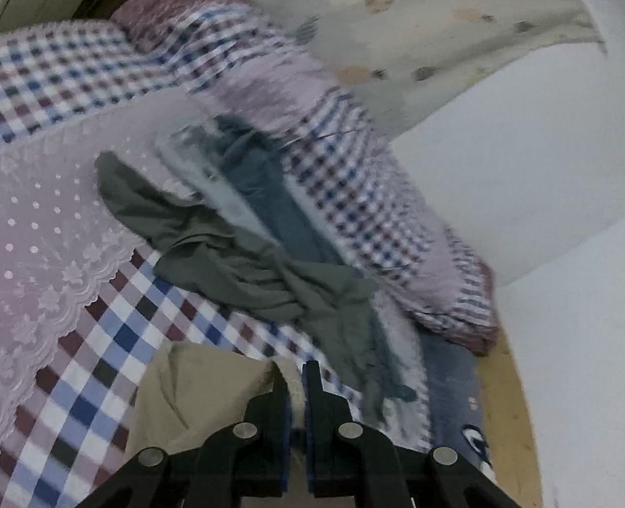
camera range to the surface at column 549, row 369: 40.9 inches
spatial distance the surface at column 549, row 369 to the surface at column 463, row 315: 23.3 inches
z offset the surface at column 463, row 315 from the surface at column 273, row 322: 23.6 inches
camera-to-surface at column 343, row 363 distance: 23.7 inches
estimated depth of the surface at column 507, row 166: 47.4 inches
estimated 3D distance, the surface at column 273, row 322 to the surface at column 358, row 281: 10.1 inches
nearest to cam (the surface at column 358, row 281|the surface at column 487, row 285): the surface at column 358, row 281
